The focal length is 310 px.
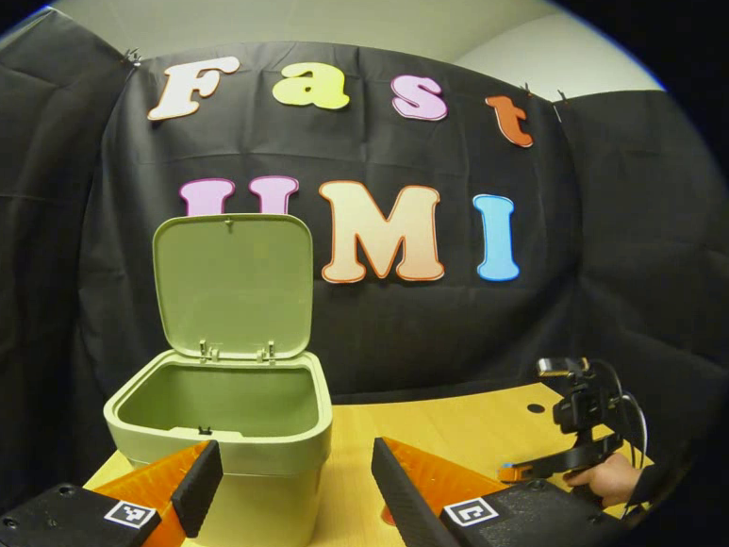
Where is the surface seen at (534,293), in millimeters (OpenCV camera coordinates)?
(549, 56, 838)

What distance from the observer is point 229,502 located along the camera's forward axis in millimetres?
160

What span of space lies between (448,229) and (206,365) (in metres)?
0.689

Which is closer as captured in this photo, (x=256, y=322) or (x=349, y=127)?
(x=256, y=322)

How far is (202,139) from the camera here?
0.636m

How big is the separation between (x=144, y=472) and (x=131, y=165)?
88.1 centimetres

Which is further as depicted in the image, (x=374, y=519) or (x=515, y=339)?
(x=515, y=339)

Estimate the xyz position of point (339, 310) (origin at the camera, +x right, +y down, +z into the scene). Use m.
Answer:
(-0.060, 0.106, 0.742)

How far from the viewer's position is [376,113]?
2.455 ft

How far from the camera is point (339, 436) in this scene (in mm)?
521

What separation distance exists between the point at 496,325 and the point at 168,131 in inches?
45.04

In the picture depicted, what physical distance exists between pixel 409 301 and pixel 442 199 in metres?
0.327

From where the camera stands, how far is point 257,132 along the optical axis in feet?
2.200

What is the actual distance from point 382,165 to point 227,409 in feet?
2.372

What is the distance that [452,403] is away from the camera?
0.670m

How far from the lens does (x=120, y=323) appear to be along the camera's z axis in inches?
23.80

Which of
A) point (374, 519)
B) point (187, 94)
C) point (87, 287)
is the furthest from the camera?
point (187, 94)

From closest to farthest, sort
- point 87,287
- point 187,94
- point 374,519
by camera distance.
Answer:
point 374,519 < point 87,287 < point 187,94

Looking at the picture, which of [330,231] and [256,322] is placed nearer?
[256,322]

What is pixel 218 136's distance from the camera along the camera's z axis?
64.5cm

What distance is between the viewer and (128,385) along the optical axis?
0.192 meters

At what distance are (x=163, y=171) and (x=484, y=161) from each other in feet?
2.993

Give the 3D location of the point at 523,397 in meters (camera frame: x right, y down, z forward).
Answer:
(0.466, 0.362, 0.675)
